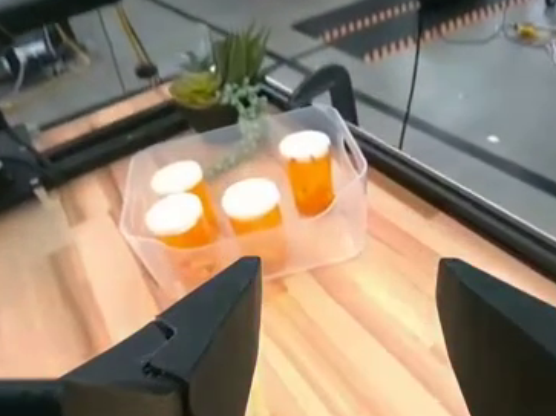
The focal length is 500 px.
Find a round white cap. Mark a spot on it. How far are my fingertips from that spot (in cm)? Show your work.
Where the fingertips would meet: at (357, 274), depth ~ 10.9 cm
Round white cap: at (175, 213), depth ~ 39.9 cm
Ahead = object depth - fingertip depth = 39.9 - 10.9 = 29.0 cm
Right of the fingertips ~ -11.8 cm
Down from the fingertips ~ 0.0 cm
Total distance = sqrt(ahead**2 + right**2 + down**2) = sqrt(29.0**2 + (-11.8)**2 + 0.0**2) = 31.3 cm
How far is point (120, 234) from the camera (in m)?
0.510
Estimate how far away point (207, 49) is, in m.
0.626
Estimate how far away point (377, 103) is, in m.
2.380
